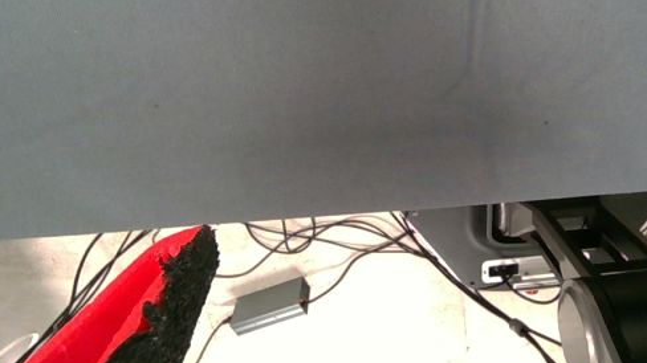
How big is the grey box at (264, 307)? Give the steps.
Actual size ≈ 23.0 cm
Edges: (231, 318), (309, 293)
Size in pixels = √((309 - 231)² + (318 - 293)²) = 82 px
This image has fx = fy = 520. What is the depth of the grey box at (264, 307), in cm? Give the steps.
Depth = focal length × actual size / size in pixels = 520 × 23.0 / 82 = 145.9 cm
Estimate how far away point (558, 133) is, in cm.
22.5
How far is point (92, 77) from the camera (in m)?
0.199
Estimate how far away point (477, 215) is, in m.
0.941
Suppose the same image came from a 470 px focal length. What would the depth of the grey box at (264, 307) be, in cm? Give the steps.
Depth = focal length × actual size / size in pixels = 470 × 23.0 / 82 = 131.8 cm
